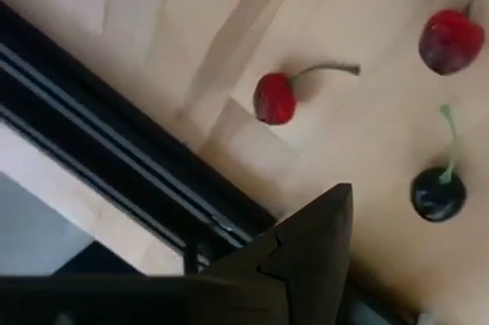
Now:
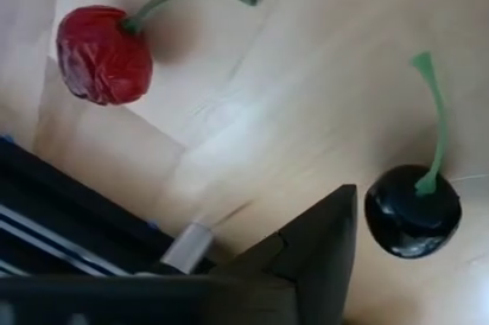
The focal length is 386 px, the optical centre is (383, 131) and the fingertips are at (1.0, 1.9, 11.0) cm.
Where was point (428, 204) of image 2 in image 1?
[446, 189]
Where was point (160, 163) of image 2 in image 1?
[279, 164]
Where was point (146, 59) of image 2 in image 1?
[293, 101]
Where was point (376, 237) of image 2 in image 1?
[415, 210]
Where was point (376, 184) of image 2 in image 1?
[414, 179]
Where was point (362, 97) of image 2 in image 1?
[408, 129]
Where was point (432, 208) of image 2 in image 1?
[448, 191]
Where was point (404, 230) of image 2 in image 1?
[432, 205]
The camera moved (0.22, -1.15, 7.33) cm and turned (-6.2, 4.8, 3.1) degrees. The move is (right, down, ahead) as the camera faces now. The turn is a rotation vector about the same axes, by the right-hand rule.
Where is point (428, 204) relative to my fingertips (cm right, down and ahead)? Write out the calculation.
Same point in image 1: (446, 189)
Lens distortion: small
Corrected for the turn = (446, 189) rotated by (6.2, -4.8, -3.1) degrees = (415, 144)
Shift in y = 144 - 204 = -60 px
Pixels from centre = 144 - 131 = 13 px
Depth = (focal length · move down - pixels from centre · move ahead) / shift = (386 · (-1.15) - 13 · 7.33) / (-60) = (-443.9 - 95.29) / (-60) = -539.19 / (-60) = 9.0 cm
Right of the camera = (x - centre x) · depth / focal length = (428 - 383) · 9.0 / 386 = 1.0 cm
Down from the camera = (y - centre y) · depth / focal length = (204 - 131) · 9.0 / 386 = 1.7 cm
From the fingertips = (right, down, depth) - fingertips = (1.0, 1.7, 9.0) - (1.0, 1.9, 11.0) = (0.0, -0.2, -2.0) cm
Is that point where the fingertips would close? yes
